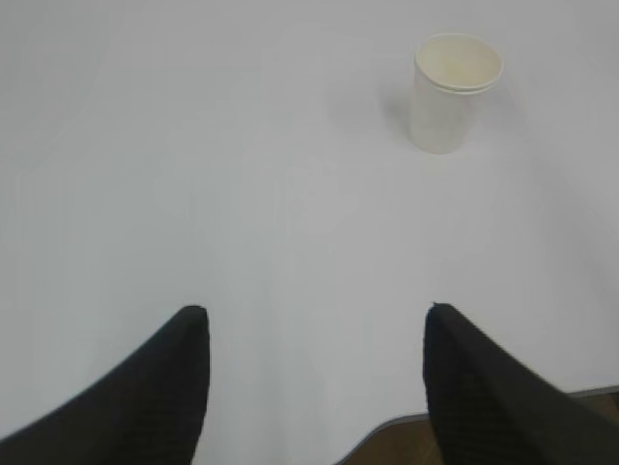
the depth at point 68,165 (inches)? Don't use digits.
Eighteen inches

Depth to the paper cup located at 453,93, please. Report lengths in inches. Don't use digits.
Sixteen inches

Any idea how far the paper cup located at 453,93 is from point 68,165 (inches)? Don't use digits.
Thirteen inches

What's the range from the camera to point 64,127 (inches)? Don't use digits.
Nineteen inches

